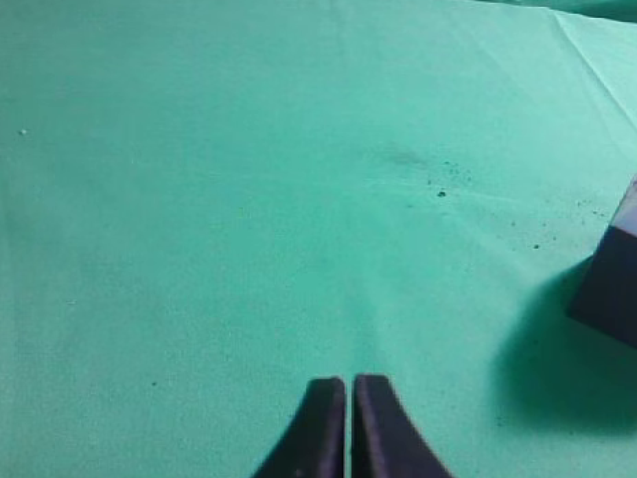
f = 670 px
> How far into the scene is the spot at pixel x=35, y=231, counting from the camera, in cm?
35.0
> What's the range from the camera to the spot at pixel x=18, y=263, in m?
0.332
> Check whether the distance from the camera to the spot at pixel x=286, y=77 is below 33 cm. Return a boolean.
false
